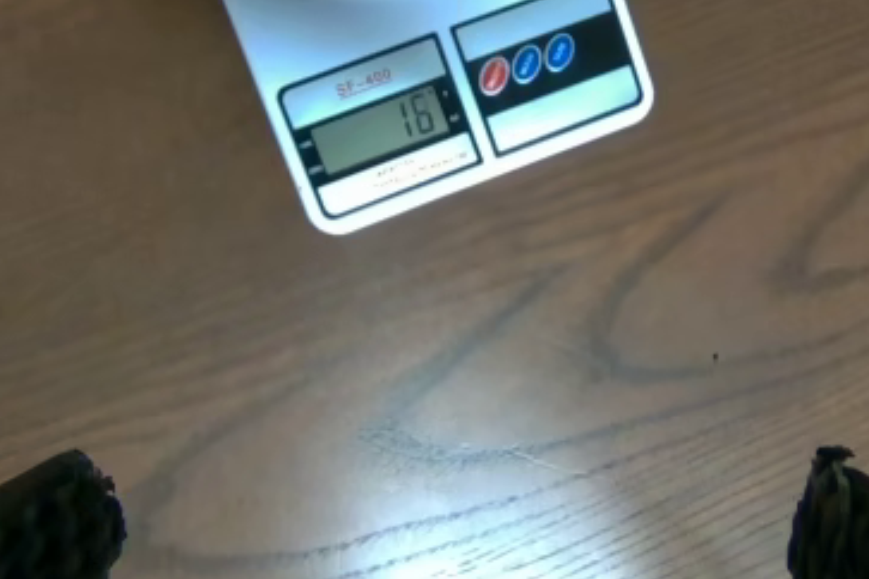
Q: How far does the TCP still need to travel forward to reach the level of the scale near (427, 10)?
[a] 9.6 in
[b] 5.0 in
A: a
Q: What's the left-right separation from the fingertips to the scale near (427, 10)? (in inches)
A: Left: 0.5 in.
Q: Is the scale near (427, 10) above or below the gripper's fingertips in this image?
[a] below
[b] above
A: b
